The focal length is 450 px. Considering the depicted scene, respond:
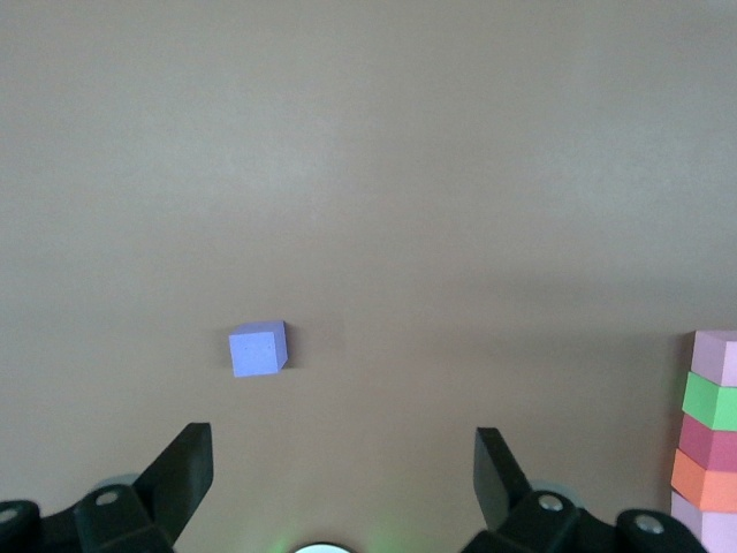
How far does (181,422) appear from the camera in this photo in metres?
0.676

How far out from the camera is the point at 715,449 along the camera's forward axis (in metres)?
0.598

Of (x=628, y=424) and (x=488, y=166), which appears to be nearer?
(x=488, y=166)

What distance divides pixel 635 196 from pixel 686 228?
8.6 cm

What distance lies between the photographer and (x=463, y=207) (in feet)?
2.013

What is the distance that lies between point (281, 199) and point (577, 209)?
1.337 ft

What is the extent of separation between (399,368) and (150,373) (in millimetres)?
372

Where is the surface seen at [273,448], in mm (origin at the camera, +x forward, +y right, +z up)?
(678, -150, -255)

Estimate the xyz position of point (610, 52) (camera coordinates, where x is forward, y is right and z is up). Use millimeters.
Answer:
(576, 311, 298)

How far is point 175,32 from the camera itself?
1.932 ft

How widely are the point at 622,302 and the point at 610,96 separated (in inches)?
11.03

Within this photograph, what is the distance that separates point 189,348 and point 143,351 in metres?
0.071

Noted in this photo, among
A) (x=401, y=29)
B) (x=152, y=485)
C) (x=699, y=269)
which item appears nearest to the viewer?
(x=152, y=485)

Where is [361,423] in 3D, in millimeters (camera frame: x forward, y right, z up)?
(667, -17, -212)

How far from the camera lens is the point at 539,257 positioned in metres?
0.621

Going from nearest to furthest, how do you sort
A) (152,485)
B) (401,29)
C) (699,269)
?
(152,485), (401,29), (699,269)

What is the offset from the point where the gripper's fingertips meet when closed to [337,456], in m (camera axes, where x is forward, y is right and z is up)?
(0.513, -0.042, -0.204)

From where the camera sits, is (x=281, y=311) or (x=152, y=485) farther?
(x=281, y=311)

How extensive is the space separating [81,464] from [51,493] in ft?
0.236

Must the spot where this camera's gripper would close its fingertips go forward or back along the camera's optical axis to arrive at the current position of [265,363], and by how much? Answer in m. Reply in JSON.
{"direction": "forward", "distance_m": 0.431}

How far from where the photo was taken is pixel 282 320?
0.647m

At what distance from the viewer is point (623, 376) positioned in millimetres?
644

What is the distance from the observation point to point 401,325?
64.2 centimetres

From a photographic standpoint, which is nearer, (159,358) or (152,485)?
(152,485)

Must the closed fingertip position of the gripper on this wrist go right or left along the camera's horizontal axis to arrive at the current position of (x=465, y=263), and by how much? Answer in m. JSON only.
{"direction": "right", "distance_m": 0.141}

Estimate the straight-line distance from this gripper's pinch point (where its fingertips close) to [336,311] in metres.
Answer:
0.480

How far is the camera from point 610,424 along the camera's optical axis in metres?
0.656
